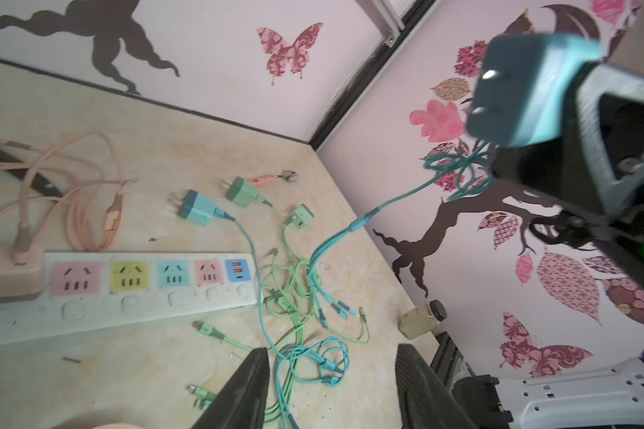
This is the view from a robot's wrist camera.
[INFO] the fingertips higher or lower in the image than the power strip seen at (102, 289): lower
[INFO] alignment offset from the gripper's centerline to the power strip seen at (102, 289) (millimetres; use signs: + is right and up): (-227, -87)
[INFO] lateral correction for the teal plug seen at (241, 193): left
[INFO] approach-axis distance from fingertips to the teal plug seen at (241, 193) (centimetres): 37.9
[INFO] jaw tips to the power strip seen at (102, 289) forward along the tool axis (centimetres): 13.4
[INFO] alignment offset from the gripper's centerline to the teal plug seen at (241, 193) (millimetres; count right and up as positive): (-163, -87)
